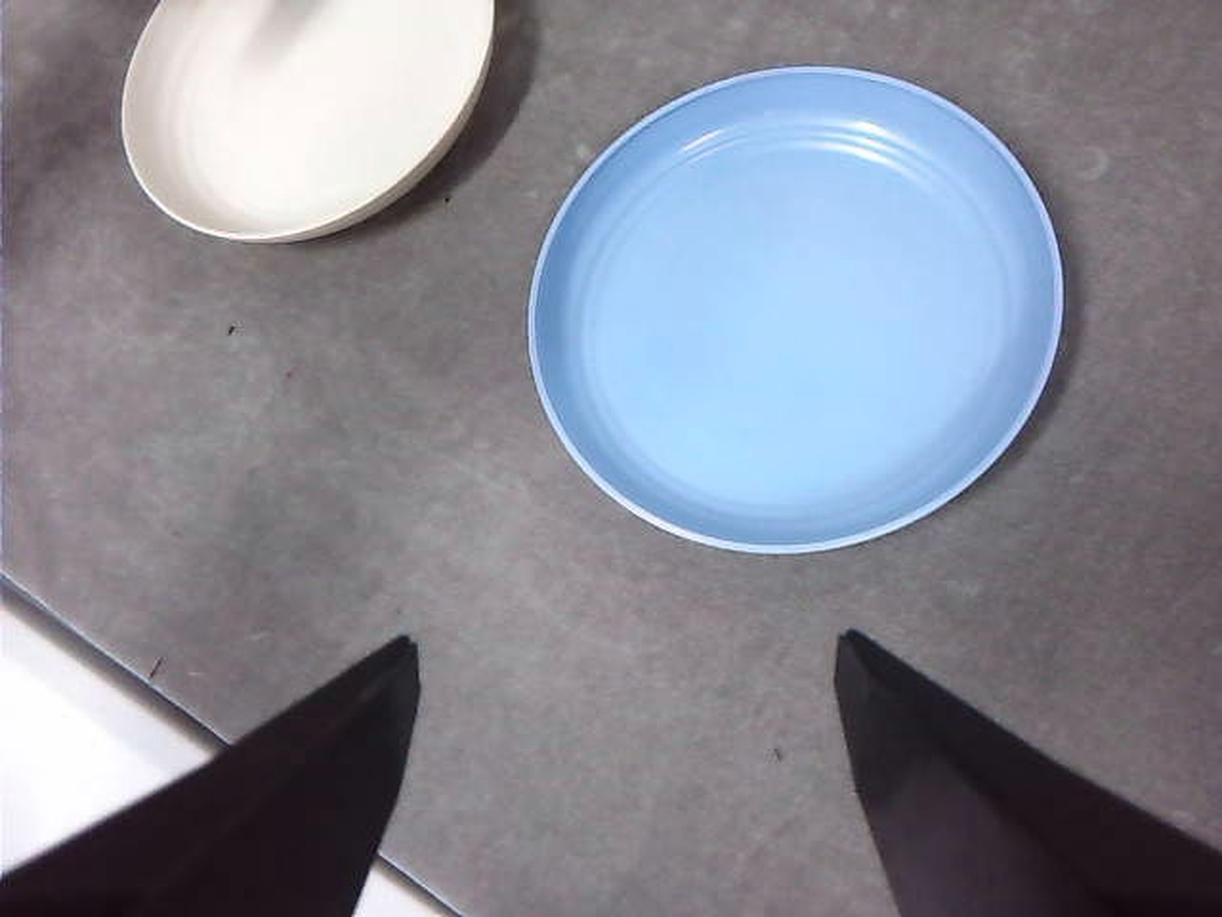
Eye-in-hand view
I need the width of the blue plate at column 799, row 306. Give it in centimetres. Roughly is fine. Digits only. 20
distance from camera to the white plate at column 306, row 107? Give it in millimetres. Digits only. 434
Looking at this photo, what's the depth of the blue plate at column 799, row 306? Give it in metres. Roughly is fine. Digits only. 0.35
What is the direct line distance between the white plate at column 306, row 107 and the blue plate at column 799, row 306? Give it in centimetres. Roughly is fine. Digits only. 27
